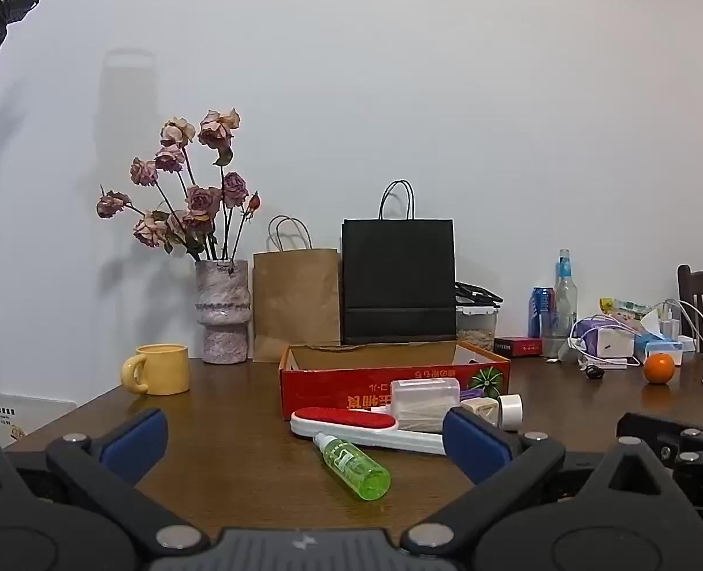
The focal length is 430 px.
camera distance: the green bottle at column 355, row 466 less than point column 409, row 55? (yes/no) Yes.
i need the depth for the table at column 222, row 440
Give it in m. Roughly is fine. 0.48 m.
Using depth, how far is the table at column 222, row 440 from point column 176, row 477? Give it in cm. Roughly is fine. 11 cm.
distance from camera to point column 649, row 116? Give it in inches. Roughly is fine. 43 in.
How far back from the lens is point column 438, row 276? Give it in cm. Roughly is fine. 96 cm.
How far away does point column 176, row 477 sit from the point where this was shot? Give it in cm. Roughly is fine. 37 cm.
